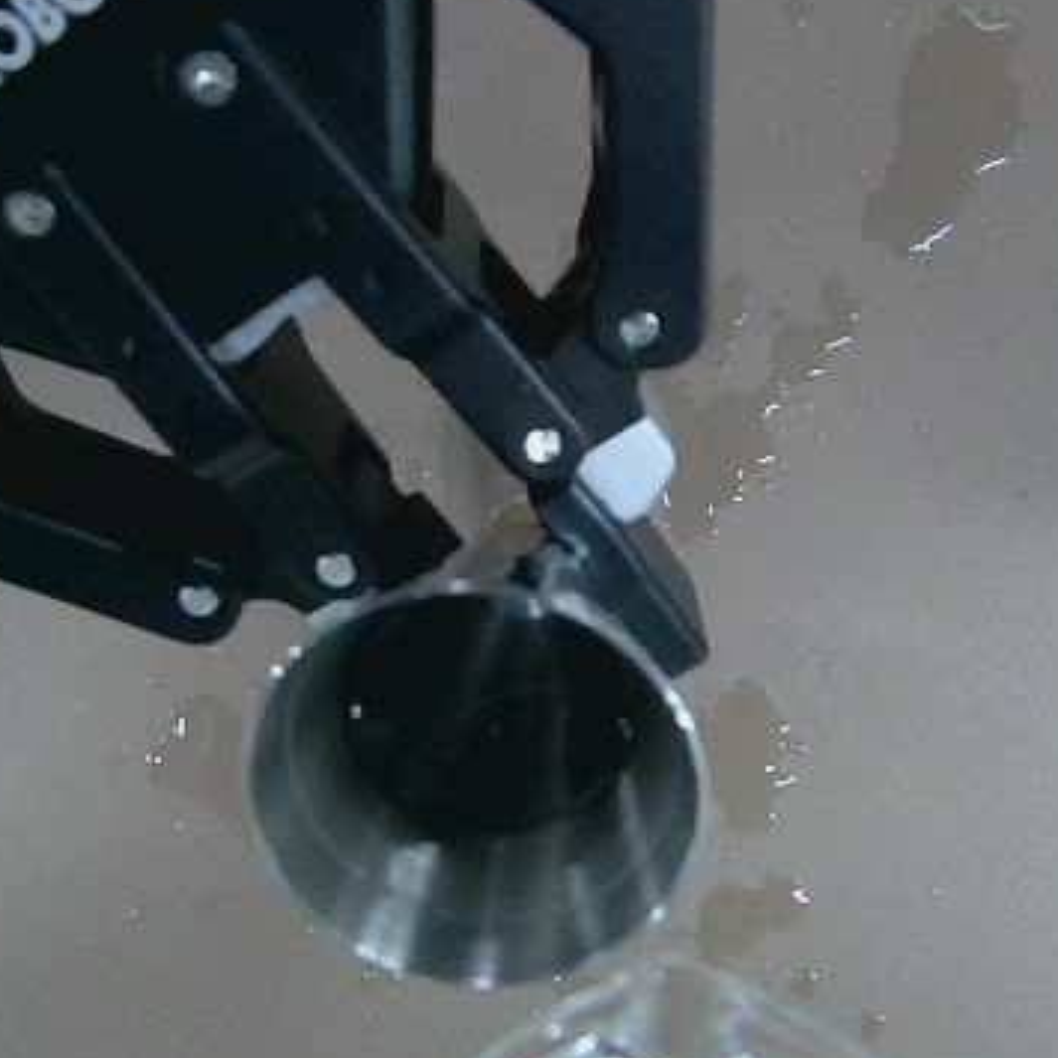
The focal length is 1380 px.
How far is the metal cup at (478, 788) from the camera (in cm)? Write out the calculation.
True size ≈ 4.7 cm
Opposite edges: (446, 584), (509, 981)
Apparent size = √((509 - 446)² + (981 - 584)²) = 402 px
Distance = focal length · true size / apparent size = 1380 · 4.7 / 402 = 16.1 cm
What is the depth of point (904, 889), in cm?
38.8
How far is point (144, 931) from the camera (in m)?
0.390
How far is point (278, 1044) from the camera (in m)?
0.396
